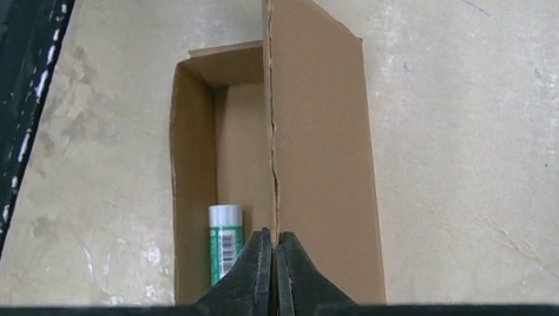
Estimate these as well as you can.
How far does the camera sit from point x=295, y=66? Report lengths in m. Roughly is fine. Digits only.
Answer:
0.22
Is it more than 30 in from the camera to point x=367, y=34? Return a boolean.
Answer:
False
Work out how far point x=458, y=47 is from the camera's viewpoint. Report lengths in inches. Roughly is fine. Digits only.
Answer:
12
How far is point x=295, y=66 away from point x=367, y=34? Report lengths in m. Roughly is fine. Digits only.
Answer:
0.13
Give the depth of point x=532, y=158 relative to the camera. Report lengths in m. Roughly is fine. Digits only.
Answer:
0.30
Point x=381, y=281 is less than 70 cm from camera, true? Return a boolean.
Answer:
True
